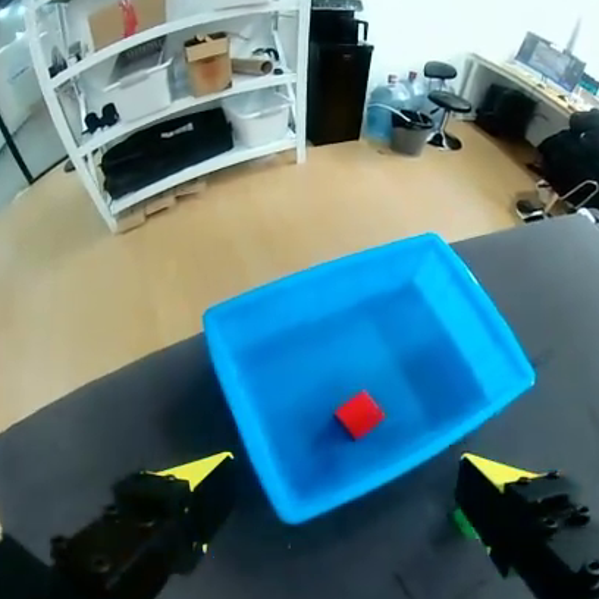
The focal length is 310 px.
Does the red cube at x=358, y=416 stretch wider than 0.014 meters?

Yes

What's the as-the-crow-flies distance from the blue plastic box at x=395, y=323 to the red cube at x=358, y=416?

Approximately 0.112 meters

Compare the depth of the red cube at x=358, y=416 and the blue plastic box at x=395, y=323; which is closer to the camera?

The red cube

